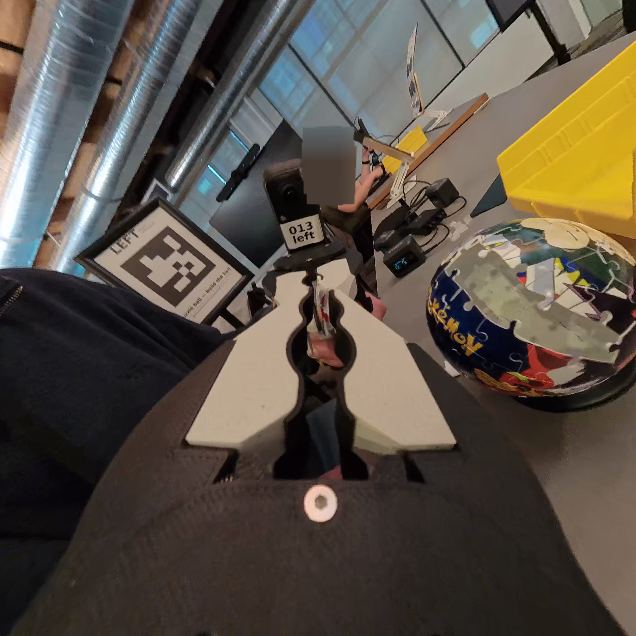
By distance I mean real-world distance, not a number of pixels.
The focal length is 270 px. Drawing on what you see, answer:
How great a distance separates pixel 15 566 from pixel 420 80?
212.08 inches

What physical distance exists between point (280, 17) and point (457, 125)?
3.38 metres

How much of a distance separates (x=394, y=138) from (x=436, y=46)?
114.3 cm

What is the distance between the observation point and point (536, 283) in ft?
0.50

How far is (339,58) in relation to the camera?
3901mm

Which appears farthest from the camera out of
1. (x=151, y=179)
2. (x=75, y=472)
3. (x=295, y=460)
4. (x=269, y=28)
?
(x=151, y=179)

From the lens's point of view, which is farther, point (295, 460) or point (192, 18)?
point (192, 18)

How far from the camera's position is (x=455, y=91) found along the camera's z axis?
12.512ft

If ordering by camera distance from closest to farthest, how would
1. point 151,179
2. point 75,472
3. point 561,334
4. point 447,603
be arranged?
point 447,603
point 561,334
point 75,472
point 151,179

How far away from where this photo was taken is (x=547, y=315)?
150 millimetres

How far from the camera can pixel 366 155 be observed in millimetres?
1869

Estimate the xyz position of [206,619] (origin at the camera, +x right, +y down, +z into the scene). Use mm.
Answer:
(-15, 42, 38)

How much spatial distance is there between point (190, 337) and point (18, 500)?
25.1 cm

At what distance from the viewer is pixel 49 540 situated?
0.618 feet

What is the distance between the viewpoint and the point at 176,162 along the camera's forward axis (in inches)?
164.22

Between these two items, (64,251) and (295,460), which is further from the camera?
(64,251)

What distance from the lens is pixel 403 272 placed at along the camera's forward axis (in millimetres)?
606

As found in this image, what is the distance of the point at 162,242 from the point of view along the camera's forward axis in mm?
678

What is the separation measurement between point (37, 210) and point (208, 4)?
2.48m

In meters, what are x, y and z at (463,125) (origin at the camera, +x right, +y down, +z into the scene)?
(0.732, -0.967, 1.358)

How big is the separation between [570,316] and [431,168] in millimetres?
1314

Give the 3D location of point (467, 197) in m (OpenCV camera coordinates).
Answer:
(0.364, -0.294, 0.660)

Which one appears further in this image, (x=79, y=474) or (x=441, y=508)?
(x=79, y=474)
